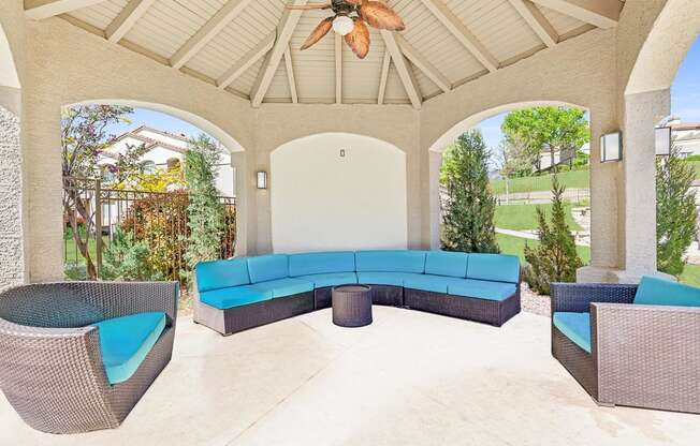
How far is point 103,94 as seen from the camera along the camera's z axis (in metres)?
4.68

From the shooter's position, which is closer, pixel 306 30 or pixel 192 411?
pixel 192 411

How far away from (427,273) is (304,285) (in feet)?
6.57

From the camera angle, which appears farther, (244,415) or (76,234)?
(76,234)

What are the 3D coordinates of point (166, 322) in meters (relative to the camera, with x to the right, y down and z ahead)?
(-1.78, 0.96, 3.69)

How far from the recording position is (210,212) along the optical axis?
7.38m

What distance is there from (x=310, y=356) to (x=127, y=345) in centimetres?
172

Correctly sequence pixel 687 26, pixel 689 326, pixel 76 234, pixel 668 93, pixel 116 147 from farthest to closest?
pixel 116 147 → pixel 76 234 → pixel 668 93 → pixel 687 26 → pixel 689 326

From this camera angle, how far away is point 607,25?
4.41 metres

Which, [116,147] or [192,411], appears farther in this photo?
[116,147]

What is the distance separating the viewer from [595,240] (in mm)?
4703

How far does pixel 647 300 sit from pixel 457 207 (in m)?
4.58

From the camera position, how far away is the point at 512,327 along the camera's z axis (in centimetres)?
482

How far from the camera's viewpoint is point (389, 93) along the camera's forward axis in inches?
278

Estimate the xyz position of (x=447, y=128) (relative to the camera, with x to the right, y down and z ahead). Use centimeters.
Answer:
(171, -167, 667)

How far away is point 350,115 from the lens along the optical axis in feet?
23.3

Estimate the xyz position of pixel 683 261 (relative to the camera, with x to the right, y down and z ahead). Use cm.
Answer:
(546, 62, 623)

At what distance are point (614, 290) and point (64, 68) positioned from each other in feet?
20.7

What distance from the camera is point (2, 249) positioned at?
371 cm

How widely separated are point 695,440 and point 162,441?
347 centimetres

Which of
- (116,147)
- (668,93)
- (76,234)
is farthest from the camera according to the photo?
(116,147)

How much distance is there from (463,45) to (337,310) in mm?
4325

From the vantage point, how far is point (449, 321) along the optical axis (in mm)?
5145
